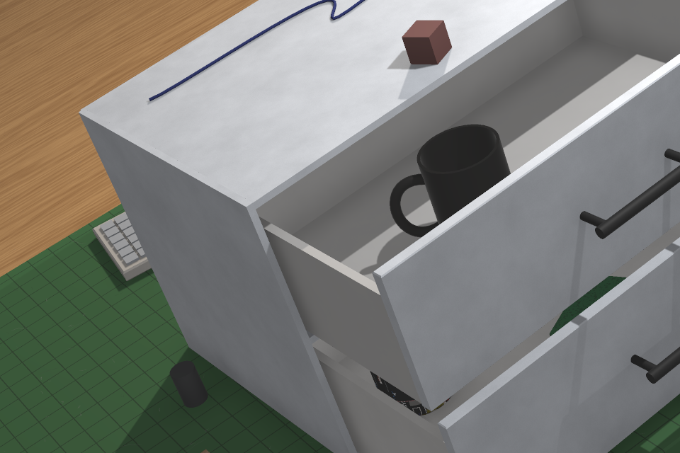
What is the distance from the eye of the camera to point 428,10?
1.546 m

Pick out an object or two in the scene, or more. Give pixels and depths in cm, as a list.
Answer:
- block [426,42]: 144.3 cm

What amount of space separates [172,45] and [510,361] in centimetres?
296.1

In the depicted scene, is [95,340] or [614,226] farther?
[95,340]

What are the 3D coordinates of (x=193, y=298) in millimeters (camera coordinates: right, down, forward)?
(-146, 72, 1641)

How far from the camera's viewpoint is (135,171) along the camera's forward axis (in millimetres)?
1557

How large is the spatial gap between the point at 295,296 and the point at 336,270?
0.125 metres

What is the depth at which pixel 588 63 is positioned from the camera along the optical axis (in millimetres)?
1667

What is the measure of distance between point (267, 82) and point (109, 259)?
0.513 m

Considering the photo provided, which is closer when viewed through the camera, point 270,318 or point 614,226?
point 614,226

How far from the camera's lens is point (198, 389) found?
1.667m

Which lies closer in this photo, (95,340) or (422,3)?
(422,3)

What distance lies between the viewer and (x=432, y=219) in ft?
5.006

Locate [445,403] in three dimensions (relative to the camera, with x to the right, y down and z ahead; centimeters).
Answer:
(9.9, 16.7, 154.0)

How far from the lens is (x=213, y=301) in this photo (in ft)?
5.215

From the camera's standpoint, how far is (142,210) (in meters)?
1.612

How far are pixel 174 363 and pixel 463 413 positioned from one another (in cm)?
51.8

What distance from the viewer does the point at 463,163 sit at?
147.8 centimetres
